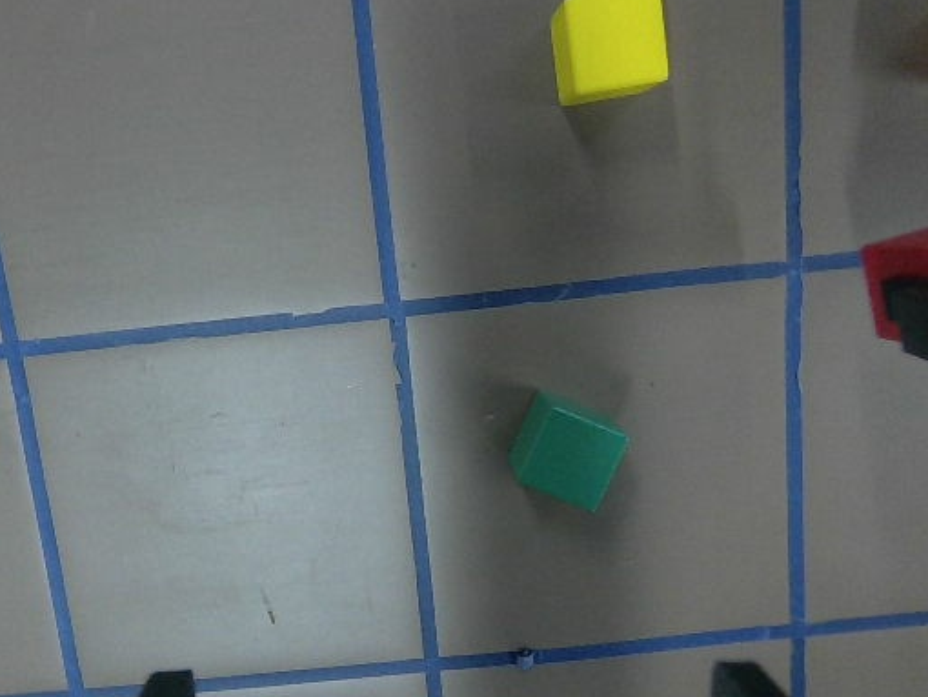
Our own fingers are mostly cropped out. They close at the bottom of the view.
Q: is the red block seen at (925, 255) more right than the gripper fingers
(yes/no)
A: Yes
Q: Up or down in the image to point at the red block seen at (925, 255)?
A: Up
